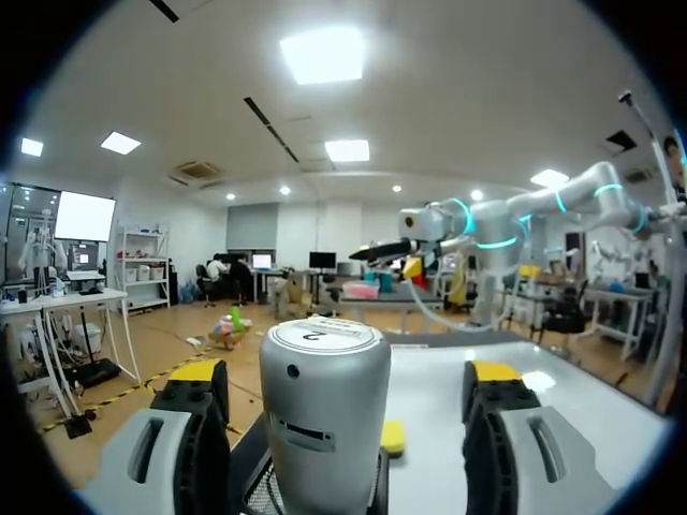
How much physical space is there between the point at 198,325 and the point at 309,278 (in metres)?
2.72

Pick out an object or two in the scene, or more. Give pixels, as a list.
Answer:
- probe [324, 398]

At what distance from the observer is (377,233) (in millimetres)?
5198

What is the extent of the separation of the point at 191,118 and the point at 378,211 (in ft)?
14.09

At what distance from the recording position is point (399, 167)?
358.3cm

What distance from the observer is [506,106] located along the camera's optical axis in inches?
59.98

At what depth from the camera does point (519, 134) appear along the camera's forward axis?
75.45 inches

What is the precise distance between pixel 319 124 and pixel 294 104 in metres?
0.49

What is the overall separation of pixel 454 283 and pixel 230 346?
4.16 meters

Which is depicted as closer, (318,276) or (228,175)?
(228,175)

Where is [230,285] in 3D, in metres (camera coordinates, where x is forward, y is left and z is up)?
(4.721, 2.726, -0.474)

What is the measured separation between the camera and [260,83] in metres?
1.51

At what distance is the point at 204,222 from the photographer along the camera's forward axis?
4750 mm

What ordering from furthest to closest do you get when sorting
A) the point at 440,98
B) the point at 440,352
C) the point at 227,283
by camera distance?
the point at 227,283 > the point at 440,98 > the point at 440,352

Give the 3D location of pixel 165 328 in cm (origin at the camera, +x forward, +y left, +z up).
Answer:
(236.7, 260.2, -90.4)

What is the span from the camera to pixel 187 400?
6.4 centimetres

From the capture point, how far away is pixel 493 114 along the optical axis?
68.12 inches

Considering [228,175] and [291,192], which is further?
[291,192]
